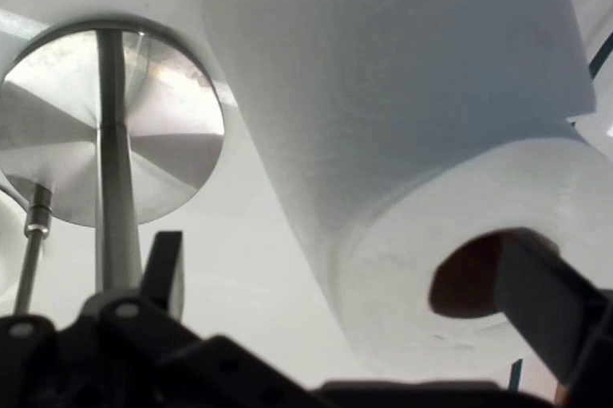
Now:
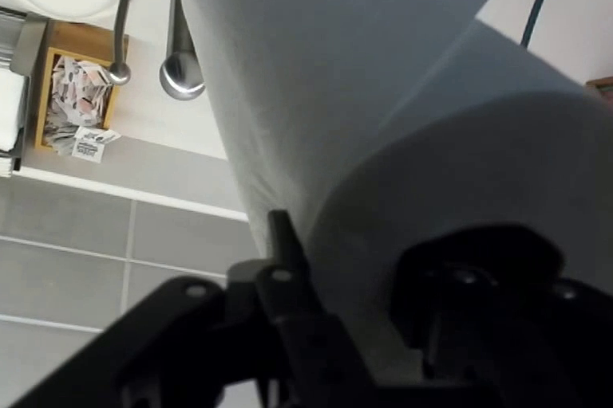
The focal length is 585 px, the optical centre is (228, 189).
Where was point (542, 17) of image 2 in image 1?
hidden
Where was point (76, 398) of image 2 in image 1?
on the gripper
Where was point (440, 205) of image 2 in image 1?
moved
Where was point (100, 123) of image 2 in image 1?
out of view
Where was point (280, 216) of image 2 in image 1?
on the gripper
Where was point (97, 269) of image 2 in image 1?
out of view
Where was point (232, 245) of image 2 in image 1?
out of view
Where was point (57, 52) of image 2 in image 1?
out of view
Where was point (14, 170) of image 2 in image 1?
out of view
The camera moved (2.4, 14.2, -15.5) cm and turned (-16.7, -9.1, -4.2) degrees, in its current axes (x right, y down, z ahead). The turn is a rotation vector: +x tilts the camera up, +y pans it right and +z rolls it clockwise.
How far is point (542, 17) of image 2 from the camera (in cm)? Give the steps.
Match in image 1: hidden, so can't triangulate
Depth ≈ 72.0 cm
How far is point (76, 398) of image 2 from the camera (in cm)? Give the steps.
Match in image 1: it moves with the camera, so can't triangulate
Depth ≈ 9.0 cm
